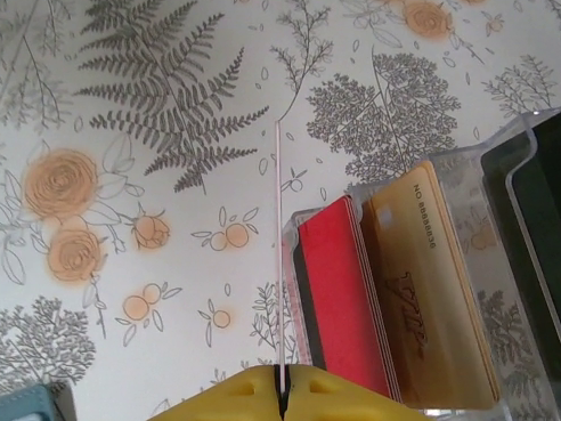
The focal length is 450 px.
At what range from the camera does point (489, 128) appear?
25.7cm

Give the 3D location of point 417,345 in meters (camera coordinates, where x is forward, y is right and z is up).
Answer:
(0.166, 0.051, -0.050)

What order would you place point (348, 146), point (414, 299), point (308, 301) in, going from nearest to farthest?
point (414, 299)
point (308, 301)
point (348, 146)

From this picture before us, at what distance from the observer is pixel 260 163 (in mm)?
244

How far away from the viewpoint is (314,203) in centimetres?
23.8

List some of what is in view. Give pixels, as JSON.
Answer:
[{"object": "thin card", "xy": [281, 243]}]

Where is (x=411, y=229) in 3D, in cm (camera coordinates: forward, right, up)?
(17.0, 5.0, -0.7)

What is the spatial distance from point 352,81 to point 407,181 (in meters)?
0.113

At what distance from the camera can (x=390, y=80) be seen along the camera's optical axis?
26.6cm

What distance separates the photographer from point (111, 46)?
26.7 cm

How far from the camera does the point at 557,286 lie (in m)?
0.136

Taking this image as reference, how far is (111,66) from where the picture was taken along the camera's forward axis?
0.262 m

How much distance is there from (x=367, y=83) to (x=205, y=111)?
0.096 meters

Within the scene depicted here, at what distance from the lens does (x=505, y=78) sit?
0.884 ft

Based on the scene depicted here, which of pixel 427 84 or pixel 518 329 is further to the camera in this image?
pixel 427 84

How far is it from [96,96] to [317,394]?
0.762 feet

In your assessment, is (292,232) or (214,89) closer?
(292,232)

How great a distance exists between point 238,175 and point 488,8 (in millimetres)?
196
